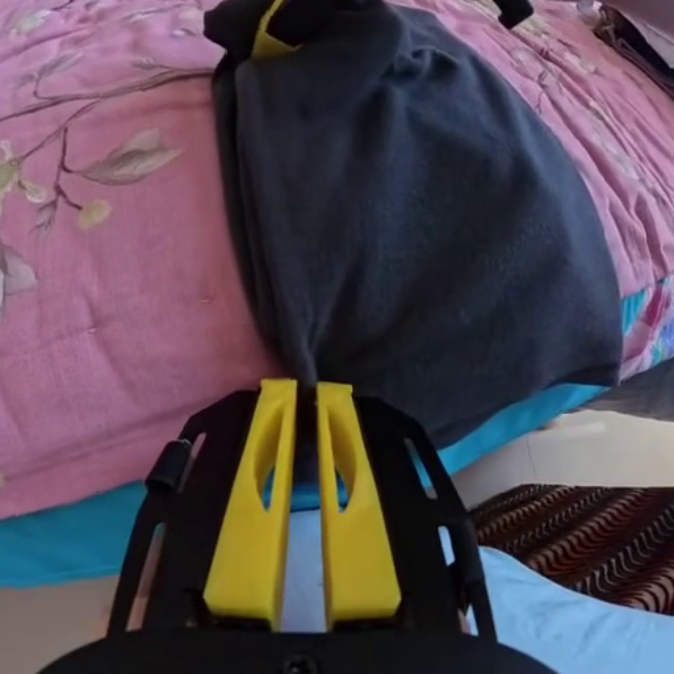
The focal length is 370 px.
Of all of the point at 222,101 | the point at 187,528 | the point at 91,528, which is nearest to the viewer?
the point at 187,528

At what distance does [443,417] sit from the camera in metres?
0.19

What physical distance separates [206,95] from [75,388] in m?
0.19

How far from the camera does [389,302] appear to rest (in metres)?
0.17

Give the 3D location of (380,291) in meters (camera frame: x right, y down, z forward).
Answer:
(0.020, -0.021, 0.168)

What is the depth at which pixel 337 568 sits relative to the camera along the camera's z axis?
6.2 centimetres

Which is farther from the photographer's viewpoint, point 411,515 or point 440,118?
point 440,118

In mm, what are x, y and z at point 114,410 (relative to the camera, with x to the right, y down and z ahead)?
(-101, 32, 147)

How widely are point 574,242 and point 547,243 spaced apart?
0.092ft

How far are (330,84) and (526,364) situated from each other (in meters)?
0.19

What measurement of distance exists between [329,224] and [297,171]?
33 millimetres

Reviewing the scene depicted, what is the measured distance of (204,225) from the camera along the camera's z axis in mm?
175

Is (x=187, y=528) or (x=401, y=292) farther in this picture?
(x=401, y=292)

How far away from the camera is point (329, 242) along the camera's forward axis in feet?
0.54

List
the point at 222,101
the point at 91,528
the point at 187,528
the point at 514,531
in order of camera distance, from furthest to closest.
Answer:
the point at 514,531
the point at 222,101
the point at 91,528
the point at 187,528

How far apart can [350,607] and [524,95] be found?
0.40 metres

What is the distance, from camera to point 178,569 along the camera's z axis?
0.189 ft

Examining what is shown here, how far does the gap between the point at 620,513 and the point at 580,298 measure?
407 mm

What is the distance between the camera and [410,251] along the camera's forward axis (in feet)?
0.58

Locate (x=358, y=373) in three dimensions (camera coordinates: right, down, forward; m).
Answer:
(0.010, 0.017, 0.169)

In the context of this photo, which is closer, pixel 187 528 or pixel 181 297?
pixel 187 528

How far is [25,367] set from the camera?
13.6 cm

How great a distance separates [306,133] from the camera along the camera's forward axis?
0.18m
